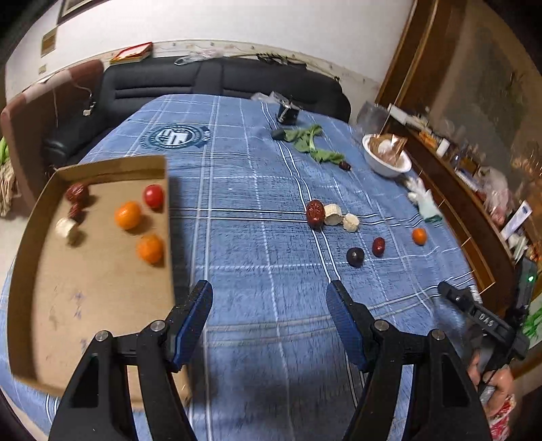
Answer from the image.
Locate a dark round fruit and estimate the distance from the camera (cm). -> (355,256), 25 centimeters
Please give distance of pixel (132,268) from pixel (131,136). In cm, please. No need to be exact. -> 33 centimeters
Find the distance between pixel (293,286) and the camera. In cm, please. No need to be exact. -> 22 centimeters
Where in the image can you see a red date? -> (315,214)
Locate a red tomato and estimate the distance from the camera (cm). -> (154,195), 23 centimeters
